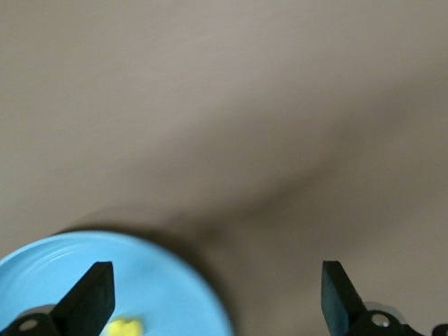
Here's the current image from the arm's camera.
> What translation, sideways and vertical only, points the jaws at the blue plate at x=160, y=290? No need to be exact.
0.05 m left / 0.06 m down
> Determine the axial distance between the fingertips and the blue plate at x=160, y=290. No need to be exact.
0.09 m
